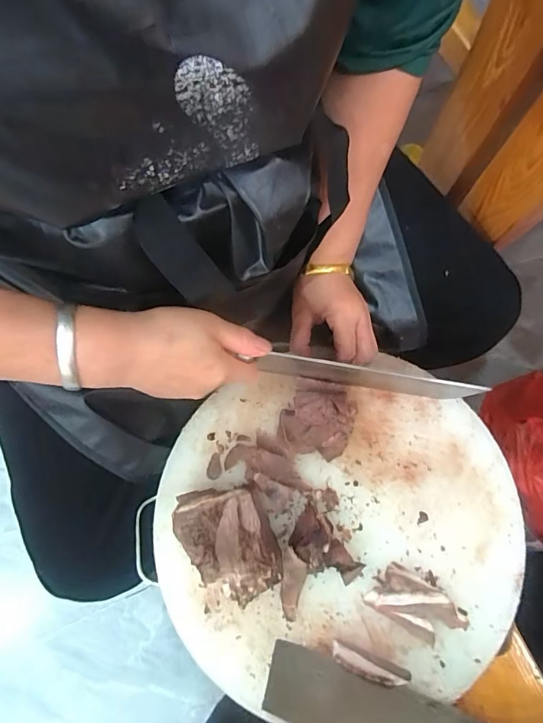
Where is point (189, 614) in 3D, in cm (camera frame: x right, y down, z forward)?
(-7.8, 24.1, 40.7)

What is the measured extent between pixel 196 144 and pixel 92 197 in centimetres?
5.2

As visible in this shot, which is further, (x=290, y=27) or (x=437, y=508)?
(x=437, y=508)

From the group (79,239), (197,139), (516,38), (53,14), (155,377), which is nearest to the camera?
(53,14)

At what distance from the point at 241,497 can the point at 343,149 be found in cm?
31.0

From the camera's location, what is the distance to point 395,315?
18.45 inches

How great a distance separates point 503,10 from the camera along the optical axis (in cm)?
37.6

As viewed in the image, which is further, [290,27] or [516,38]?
[516,38]

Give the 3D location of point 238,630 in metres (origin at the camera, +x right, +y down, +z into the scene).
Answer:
(-0.032, 0.257, 0.407)

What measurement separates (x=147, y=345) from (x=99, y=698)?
0.823 metres

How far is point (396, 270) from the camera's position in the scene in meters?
0.458

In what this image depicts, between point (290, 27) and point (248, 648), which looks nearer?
point (290, 27)

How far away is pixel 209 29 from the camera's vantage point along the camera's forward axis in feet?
0.484

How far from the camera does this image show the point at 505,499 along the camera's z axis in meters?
0.431

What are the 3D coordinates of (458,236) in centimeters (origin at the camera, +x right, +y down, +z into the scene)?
(21.6, -14.4, 49.3)

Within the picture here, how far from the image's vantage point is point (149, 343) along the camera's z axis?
29.3 centimetres

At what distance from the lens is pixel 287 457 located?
0.439 m

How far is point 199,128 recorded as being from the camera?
0.592ft

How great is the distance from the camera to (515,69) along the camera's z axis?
390 mm

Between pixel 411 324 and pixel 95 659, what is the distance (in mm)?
830

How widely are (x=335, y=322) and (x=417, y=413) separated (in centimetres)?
14.4

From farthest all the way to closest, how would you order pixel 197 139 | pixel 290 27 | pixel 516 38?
pixel 516 38, pixel 197 139, pixel 290 27

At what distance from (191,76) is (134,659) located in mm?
950
